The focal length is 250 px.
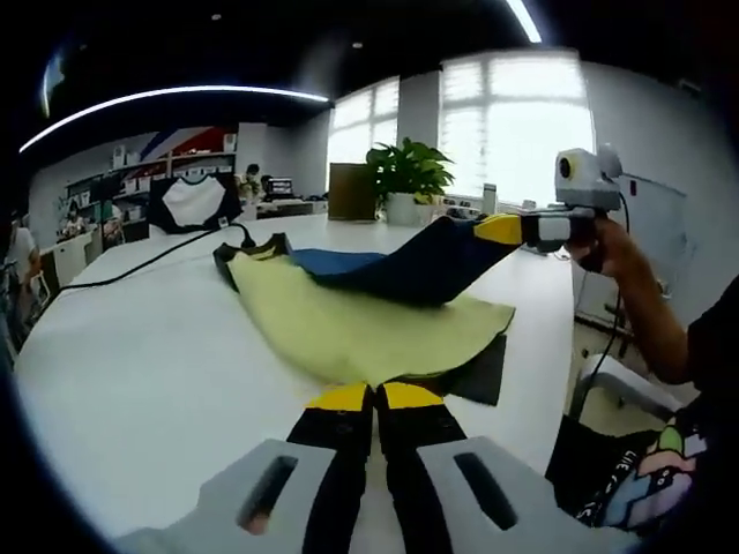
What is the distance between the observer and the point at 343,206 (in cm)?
101.3

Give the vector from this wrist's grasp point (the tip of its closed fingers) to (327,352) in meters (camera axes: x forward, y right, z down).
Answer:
(0.052, -0.036, 0.010)

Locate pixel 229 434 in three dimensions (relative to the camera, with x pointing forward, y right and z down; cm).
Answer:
(9.6, -8.5, 9.1)

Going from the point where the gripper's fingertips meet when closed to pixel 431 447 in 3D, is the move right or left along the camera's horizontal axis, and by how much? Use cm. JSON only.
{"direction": "right", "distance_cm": 1.7}

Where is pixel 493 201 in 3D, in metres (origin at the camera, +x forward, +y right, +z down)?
(1.007, 0.539, -0.339)

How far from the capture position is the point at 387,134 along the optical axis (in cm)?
297.1

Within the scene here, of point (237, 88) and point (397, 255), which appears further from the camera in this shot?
point (237, 88)

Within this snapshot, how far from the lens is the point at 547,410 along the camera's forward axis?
11.7cm

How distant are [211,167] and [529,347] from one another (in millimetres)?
5324

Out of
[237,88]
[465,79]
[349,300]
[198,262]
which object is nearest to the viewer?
[349,300]

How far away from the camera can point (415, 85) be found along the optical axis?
2.405 meters

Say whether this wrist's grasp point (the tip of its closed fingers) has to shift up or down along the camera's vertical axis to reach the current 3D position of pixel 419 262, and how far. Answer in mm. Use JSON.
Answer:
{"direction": "up", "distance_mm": 62}

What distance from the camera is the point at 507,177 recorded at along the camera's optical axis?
2.007 metres

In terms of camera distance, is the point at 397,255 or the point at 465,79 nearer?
the point at 397,255

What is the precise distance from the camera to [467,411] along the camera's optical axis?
129 mm

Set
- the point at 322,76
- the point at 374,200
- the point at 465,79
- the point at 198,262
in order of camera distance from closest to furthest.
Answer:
1. the point at 198,262
2. the point at 374,200
3. the point at 465,79
4. the point at 322,76

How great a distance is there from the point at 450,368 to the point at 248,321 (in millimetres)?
192

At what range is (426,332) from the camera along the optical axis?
0.212m

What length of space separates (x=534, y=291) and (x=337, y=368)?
32.9 cm

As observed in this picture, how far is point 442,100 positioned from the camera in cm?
225.6

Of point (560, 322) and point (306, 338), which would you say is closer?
point (306, 338)

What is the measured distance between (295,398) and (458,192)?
267.3 cm

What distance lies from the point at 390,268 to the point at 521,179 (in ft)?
7.657

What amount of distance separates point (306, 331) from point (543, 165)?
7.991 ft

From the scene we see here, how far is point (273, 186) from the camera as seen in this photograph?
3046 millimetres

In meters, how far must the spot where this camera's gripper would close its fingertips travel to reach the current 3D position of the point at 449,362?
0.075

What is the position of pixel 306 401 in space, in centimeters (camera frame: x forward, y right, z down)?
(13.3, -4.5, 8.0)
